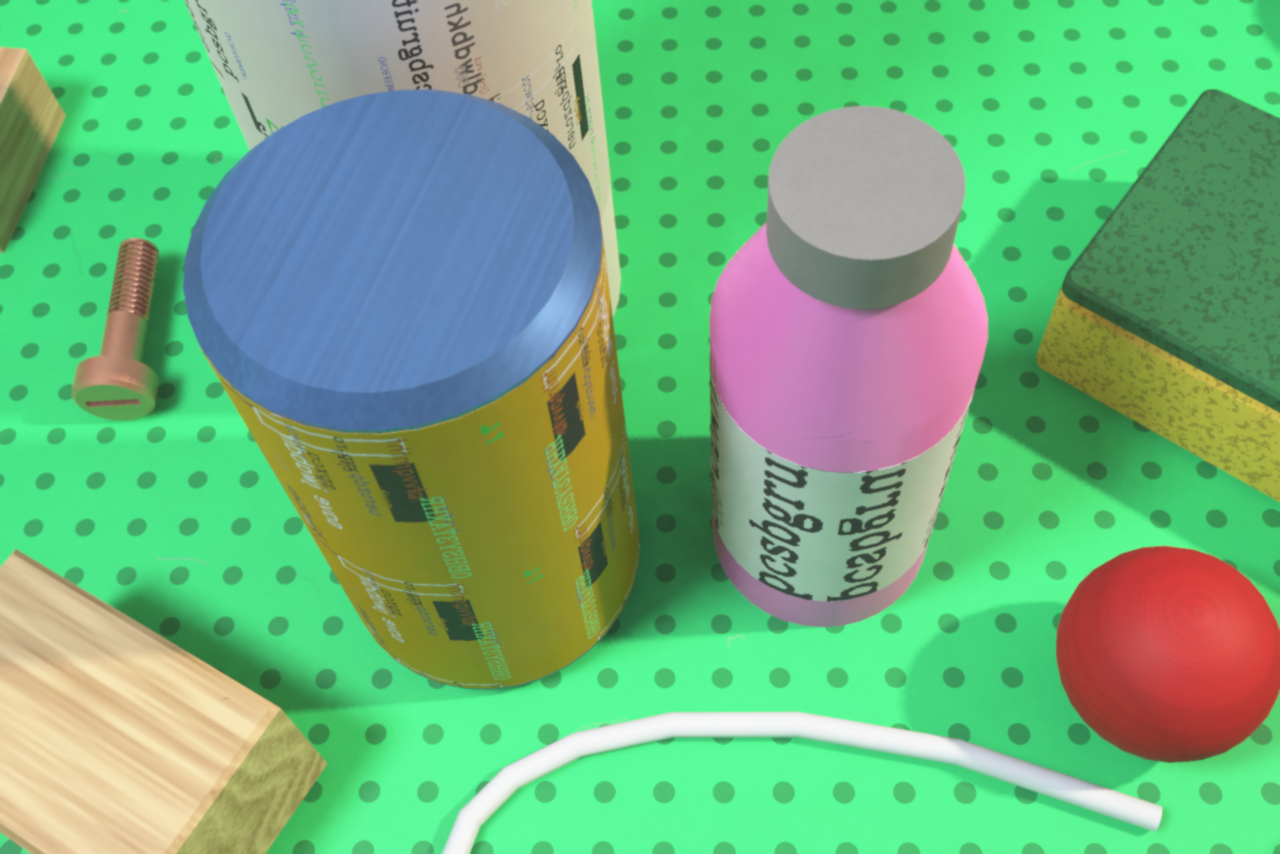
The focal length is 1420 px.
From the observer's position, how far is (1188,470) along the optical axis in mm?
327

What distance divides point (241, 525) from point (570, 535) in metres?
0.11

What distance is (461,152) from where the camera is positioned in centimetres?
22.6

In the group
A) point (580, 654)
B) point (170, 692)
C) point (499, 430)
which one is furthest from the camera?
point (580, 654)

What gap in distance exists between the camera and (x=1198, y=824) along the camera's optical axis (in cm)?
28.8

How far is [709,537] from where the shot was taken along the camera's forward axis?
325 millimetres

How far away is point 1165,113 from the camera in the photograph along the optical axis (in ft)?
1.25

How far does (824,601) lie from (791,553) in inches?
0.90

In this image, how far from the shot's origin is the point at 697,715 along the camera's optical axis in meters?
0.30

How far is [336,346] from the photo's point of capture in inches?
8.23

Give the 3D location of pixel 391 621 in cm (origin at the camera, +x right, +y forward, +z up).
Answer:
(-4.9, 28.0, -3.8)

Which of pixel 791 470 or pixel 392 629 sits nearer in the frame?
pixel 791 470

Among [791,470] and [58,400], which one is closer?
[791,470]

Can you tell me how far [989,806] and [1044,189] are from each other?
0.16m

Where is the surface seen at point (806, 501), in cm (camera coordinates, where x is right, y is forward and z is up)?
(3.1, 26.1, -1.4)

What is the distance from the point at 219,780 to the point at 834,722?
12.3 cm

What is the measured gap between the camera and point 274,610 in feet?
1.05
